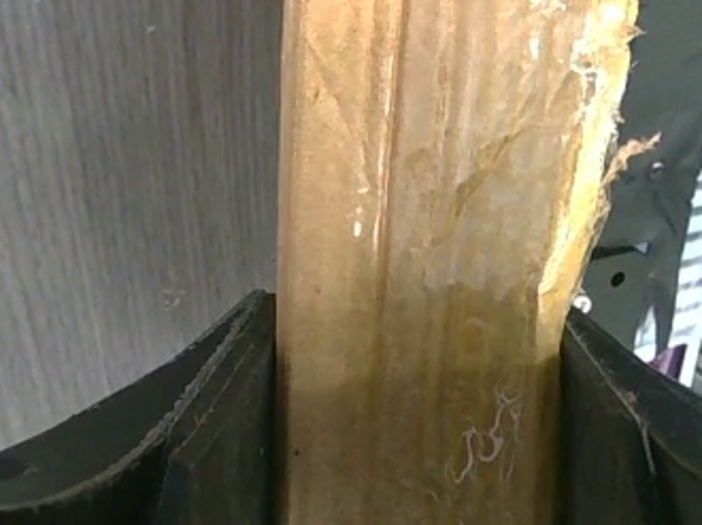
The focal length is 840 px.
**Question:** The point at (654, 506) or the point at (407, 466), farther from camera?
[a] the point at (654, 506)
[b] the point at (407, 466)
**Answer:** [b] the point at (407, 466)

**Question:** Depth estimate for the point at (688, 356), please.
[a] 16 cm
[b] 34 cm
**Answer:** [b] 34 cm

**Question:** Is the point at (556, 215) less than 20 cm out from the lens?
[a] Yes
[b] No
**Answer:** [a] Yes

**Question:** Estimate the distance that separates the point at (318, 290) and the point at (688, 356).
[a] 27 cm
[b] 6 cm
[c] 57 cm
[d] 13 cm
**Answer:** [a] 27 cm

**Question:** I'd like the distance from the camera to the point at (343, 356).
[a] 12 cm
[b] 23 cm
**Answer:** [a] 12 cm

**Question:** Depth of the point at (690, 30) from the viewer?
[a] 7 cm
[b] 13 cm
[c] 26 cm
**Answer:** [c] 26 cm

